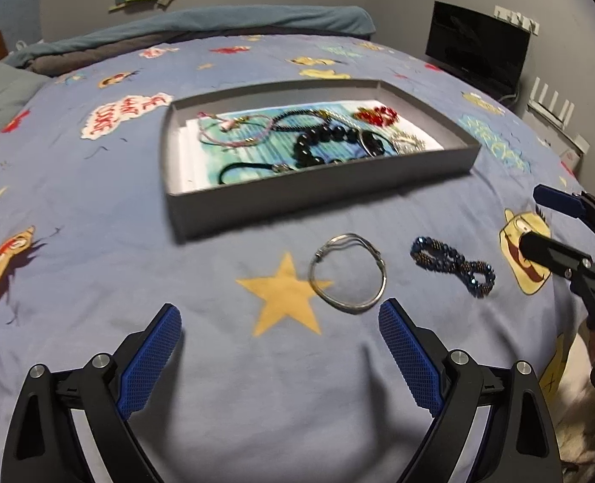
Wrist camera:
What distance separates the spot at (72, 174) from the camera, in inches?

about 7.8 in

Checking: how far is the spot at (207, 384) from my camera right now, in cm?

about 10.8 cm

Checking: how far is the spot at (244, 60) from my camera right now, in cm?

about 49.6 cm

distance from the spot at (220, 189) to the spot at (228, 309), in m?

about 0.066 m

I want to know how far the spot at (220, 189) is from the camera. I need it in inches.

about 5.5 in

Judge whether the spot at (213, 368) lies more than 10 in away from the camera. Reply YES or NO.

NO

